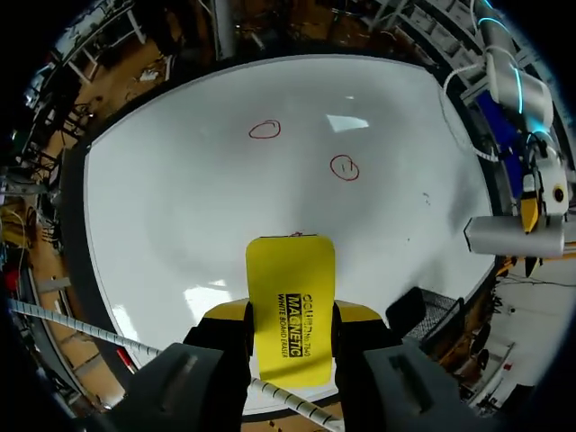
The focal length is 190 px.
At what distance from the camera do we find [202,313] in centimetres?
20.8

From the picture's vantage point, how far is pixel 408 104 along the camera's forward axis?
0.897ft

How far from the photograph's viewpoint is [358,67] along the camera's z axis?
0.268 meters

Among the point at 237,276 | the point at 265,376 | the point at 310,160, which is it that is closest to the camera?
the point at 265,376

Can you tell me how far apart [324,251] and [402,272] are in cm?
22.2

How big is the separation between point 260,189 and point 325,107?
162mm

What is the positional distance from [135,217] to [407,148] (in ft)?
1.445

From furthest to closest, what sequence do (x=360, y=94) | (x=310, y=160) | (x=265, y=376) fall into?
(x=360, y=94)
(x=310, y=160)
(x=265, y=376)

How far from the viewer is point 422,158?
26.5cm

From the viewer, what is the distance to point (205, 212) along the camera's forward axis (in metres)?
0.220

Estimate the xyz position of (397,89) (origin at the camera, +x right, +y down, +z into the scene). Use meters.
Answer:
(0.213, -0.266, 0.274)

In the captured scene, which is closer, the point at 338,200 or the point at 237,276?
the point at 237,276

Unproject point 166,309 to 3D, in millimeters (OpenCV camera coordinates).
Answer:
(-176, 124, 201)

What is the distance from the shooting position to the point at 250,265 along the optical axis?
93 millimetres

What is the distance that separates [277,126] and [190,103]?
0.503 feet

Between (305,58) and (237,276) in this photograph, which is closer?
(237,276)

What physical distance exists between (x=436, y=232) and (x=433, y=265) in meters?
0.057

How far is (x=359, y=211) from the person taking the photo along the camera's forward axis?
242 millimetres

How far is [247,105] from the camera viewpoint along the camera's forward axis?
0.776 ft

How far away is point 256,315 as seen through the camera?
90 mm

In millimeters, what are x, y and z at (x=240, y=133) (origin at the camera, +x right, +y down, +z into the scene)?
(-70, -118, 232)

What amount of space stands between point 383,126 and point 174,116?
1.112 ft

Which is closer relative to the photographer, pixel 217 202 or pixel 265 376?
pixel 265 376
